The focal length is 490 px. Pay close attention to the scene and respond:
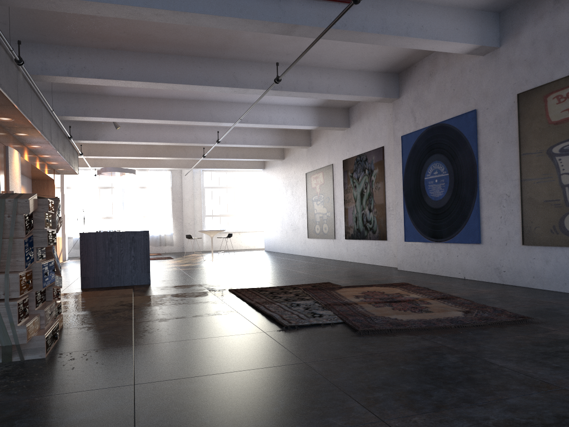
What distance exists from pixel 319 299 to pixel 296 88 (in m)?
4.66

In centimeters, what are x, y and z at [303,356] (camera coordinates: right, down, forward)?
(-1, 95, 353)

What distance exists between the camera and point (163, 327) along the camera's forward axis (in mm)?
4777

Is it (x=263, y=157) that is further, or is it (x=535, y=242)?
(x=263, y=157)

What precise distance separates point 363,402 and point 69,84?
9733 millimetres

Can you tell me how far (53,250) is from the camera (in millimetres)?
4738

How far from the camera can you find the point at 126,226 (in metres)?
21.6

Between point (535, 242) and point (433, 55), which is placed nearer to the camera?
point (535, 242)

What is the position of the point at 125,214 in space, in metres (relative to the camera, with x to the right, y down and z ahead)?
(-7.87, -0.41, 21.57)

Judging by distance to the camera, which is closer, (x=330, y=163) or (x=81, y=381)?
(x=81, y=381)

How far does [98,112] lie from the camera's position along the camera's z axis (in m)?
10.7

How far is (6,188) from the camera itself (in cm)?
817

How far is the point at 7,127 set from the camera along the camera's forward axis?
8.05 metres

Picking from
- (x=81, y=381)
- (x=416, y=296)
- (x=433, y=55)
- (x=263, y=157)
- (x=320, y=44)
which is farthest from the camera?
(x=263, y=157)

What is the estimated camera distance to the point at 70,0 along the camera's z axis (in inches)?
210

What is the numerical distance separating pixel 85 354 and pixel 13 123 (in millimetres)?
5614

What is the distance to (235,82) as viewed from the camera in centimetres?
882

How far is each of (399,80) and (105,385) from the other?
8.48 meters

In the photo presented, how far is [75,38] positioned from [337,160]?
7.48 metres

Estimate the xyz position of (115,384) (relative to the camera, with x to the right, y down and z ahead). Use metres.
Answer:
(-1.16, 0.98, 3.00)

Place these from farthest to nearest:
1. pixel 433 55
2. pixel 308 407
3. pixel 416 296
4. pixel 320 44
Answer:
1. pixel 433 55
2. pixel 320 44
3. pixel 416 296
4. pixel 308 407

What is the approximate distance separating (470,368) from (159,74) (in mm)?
7232

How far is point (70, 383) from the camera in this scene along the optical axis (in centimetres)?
306
